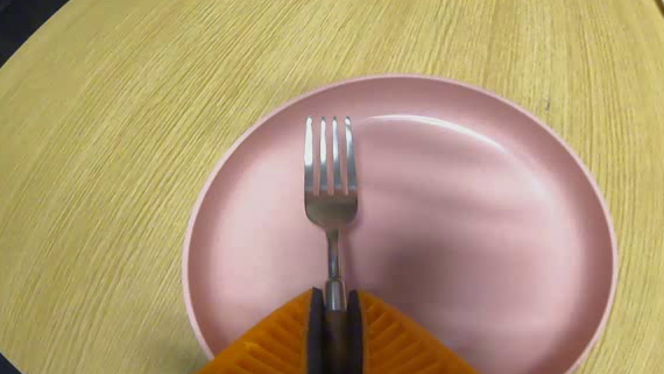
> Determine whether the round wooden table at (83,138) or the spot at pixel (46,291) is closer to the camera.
the spot at pixel (46,291)
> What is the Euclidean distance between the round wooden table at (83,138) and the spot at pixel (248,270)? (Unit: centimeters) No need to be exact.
17 cm
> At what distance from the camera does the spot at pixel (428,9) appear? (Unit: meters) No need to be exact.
0.27 m
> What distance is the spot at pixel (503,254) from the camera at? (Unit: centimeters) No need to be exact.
17 cm
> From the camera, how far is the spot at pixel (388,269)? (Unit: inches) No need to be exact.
7 in
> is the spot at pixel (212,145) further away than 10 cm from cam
yes
